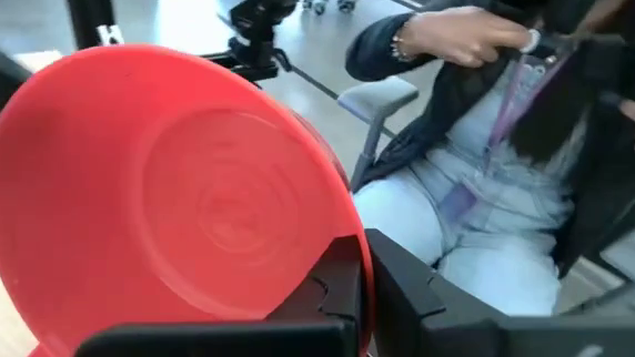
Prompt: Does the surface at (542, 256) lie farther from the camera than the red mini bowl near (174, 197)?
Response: Yes.

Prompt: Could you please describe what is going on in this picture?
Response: A red, round, hollow container is tilted close to the camera, beside the black parts of a gripper. Behind it, a person in a dark jacket and light trousers sits on a chair with one hand raised. The floor is pale, and the background is a little blurry.

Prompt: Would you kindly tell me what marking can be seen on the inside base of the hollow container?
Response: It has faint concentric rings.

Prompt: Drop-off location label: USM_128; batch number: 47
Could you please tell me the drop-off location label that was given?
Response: The drop-off location label is USM_128.

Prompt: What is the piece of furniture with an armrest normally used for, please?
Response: Sitting on.

